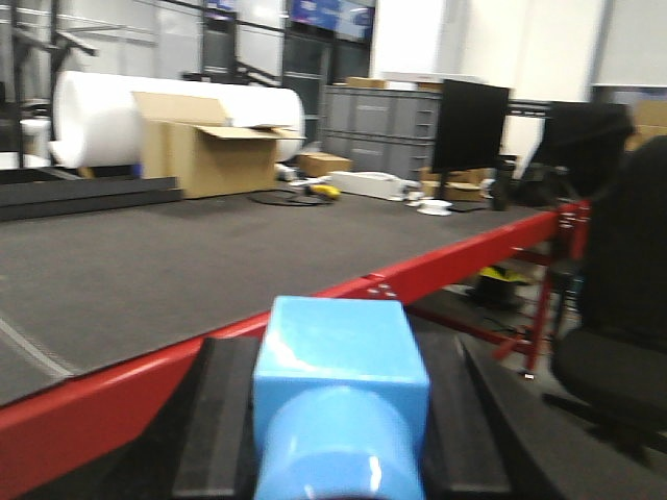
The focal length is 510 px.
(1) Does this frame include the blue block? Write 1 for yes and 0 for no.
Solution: 1
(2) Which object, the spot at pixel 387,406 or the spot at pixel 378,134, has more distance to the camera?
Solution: spot at pixel 378,134
